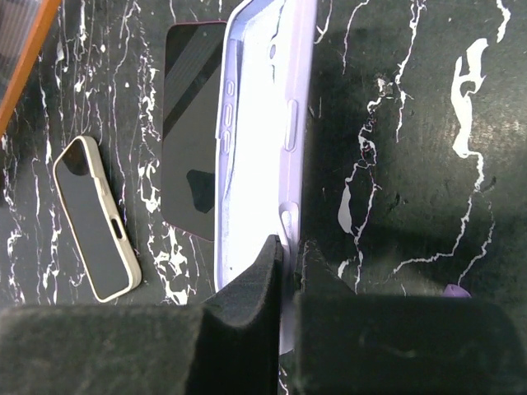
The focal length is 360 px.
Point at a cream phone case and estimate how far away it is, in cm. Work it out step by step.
Pixel: (111, 265)
Endpoints: (69, 145), (121, 295)
Span in pixels = √((121 − 69)² + (295 − 145)²) = 159 px
Actual span ≈ 15.1 cm
Depth = focal length × actual span / span in pixels = 360 × 15.1 / 159 = 34.2 cm
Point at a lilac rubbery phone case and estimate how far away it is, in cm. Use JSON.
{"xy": [268, 36], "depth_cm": 16.0}
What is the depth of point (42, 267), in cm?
43.4
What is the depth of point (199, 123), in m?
0.252
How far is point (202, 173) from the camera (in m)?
0.253
